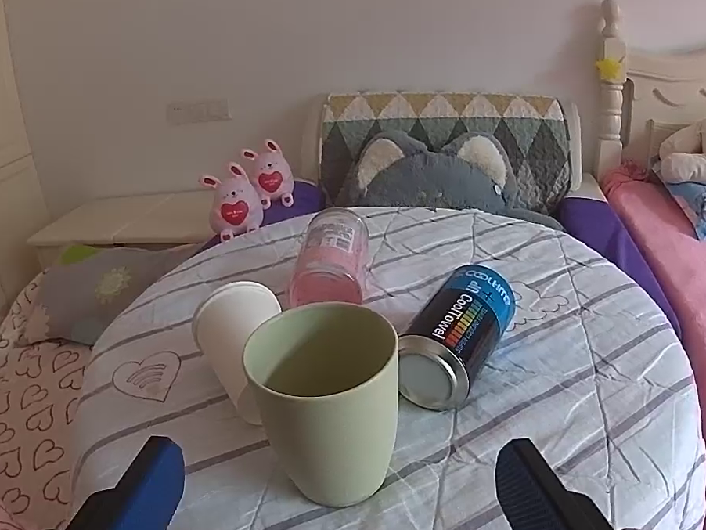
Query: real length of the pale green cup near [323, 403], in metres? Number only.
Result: 0.117
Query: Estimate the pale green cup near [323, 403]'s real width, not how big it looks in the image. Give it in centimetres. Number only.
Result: 7.0
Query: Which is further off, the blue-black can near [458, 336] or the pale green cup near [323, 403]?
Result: blue-black can
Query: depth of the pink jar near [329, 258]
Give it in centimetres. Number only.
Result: 41.5
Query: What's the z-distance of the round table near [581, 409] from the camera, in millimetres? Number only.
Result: 309
